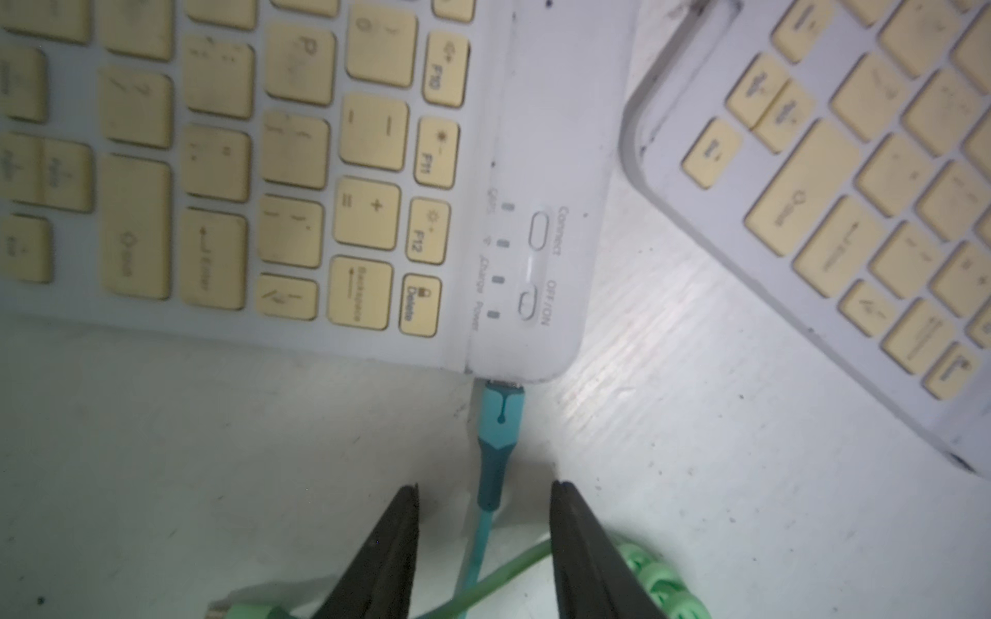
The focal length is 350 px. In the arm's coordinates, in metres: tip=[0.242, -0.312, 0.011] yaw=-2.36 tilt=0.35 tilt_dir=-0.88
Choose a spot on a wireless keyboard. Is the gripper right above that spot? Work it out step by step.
Wireless keyboard: pixel (311, 175)
Where the gripper would land: (490, 501)
Error right in the picture ≈ -0.040 m
Error up in the picture ≈ 0.079 m
Picture right, in the arm's axes = (cos(yaw), sin(yaw)) = (cos(-2.36), sin(-2.36)) = (-0.710, -0.704)
Picture up, in the arm's axes = (-sin(yaw), cos(yaw)) = (0.704, -0.710)
Move = error right × picture right + error up × picture up = -0.040 × (-0.710, -0.704) + 0.079 × (0.704, -0.710) = (0.084, -0.028) m
Goal = tip + move = (0.242, -0.312) + (0.084, -0.028) = (0.326, -0.340) m
Length of the move = √(0.084² + (-0.028)²) = 0.089 m
Lined up (within 0.02 m)? 0.089 ≥ 0.02, so no
